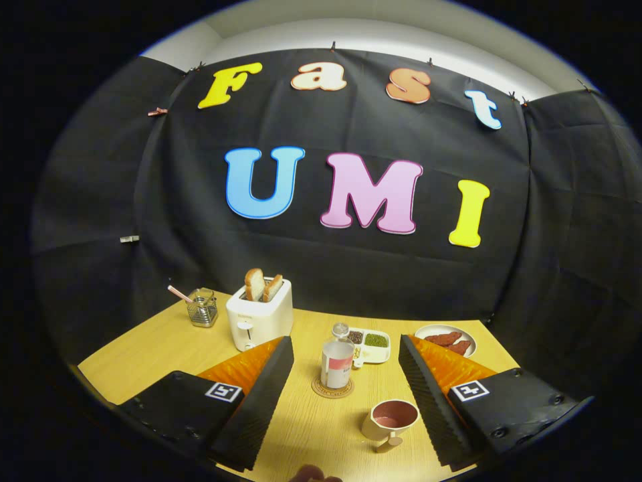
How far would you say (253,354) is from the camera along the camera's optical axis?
11.4 cm

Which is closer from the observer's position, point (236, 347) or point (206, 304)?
point (236, 347)

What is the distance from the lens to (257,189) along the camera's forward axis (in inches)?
30.07

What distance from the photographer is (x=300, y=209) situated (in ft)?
2.505

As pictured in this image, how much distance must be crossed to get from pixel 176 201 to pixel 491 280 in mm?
1445

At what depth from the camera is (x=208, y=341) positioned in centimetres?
48.3

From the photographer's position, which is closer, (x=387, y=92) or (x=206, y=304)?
(x=206, y=304)

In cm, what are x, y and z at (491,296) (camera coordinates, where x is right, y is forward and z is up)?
(78.4, 75.9, -29.1)

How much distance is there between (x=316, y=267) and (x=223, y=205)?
0.450 metres

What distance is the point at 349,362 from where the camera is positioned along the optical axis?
0.326 m

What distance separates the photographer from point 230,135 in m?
0.740

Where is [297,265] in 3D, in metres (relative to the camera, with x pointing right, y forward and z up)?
(-0.088, 0.794, -0.101)

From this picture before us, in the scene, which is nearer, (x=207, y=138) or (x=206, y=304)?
(x=206, y=304)

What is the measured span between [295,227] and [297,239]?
1.96 inches

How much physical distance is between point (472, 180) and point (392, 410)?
0.901 metres

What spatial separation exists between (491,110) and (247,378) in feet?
4.224

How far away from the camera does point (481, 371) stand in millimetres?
68

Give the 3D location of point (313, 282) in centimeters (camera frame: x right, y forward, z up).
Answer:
(-3.1, 80.0, -17.4)

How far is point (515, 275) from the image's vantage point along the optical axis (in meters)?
0.717

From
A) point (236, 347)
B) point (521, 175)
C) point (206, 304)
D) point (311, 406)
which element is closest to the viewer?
point (311, 406)

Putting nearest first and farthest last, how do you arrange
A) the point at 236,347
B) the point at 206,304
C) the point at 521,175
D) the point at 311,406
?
the point at 311,406, the point at 236,347, the point at 206,304, the point at 521,175

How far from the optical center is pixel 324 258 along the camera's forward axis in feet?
2.569

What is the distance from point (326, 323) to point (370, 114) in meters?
0.870
